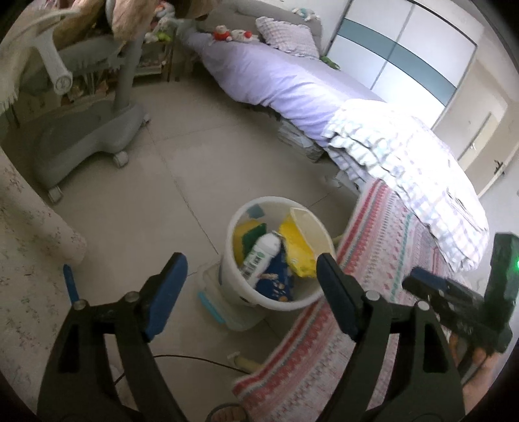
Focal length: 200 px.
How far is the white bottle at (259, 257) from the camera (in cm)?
30.4
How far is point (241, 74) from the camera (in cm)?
84.9
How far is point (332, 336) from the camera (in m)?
0.21
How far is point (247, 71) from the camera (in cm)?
81.5
